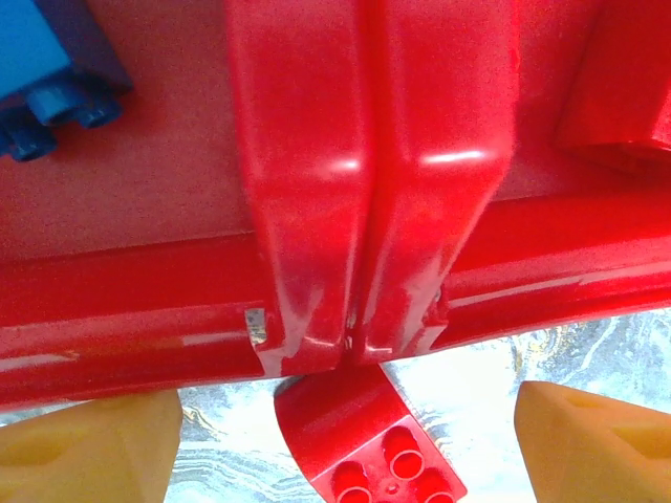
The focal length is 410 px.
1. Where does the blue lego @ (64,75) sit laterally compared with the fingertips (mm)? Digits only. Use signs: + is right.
-48
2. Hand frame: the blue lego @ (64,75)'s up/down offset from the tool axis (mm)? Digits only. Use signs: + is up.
69
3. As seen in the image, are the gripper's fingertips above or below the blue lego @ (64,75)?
below
